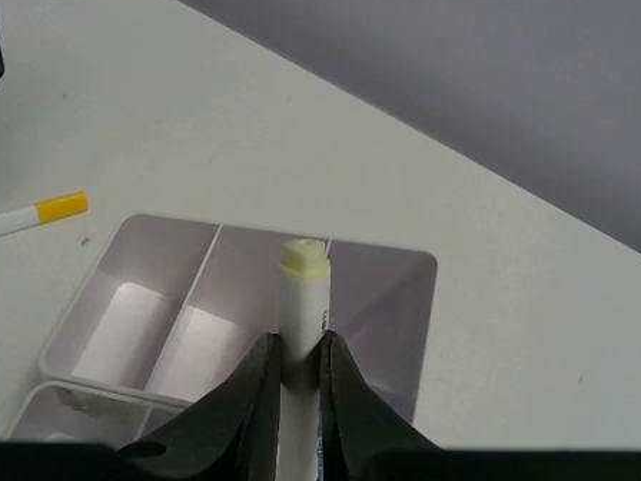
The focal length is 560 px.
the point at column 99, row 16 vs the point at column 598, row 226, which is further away the point at column 598, row 226
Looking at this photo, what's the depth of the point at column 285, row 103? 47.7 cm
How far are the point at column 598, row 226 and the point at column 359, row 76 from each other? 29.1 cm
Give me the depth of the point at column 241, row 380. 10.8 cm
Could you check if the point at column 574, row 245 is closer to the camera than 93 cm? yes
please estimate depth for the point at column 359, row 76 55.0 cm
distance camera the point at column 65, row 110 39.6 cm
